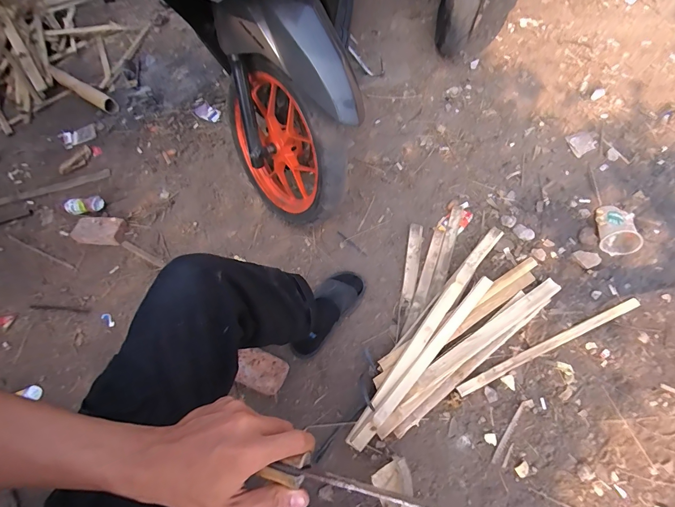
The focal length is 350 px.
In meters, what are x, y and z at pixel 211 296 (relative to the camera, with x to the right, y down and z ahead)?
(-0.158, 0.054, 0.434)

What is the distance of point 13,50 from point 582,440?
2584 mm

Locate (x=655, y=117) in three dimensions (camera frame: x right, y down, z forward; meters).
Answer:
(1.141, -0.490, 1.243)

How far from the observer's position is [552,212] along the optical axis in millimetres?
1066

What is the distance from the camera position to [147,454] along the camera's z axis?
29.9 cm

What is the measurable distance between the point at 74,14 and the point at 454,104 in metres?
2.190

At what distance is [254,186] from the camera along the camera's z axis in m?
1.206

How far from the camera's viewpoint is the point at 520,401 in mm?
808

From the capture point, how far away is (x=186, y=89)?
1.504 meters

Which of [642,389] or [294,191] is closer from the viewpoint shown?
[642,389]

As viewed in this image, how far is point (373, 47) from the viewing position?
1589mm

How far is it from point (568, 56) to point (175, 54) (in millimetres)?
1830

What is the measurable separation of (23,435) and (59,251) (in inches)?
43.95

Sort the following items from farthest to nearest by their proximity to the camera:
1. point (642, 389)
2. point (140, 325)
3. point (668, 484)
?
point (642, 389), point (668, 484), point (140, 325)

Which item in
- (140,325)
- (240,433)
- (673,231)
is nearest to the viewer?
(240,433)

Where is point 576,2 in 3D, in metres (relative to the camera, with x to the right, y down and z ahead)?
(1.185, -1.244, 1.713)

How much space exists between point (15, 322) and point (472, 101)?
174.4 centimetres

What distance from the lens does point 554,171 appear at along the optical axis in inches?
45.39

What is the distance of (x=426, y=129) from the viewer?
1.289 metres

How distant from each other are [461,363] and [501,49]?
142.7 cm

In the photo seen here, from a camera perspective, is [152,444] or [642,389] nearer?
[152,444]

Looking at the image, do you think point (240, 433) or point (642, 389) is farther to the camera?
point (642, 389)

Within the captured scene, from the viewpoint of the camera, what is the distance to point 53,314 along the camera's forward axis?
105.3 centimetres
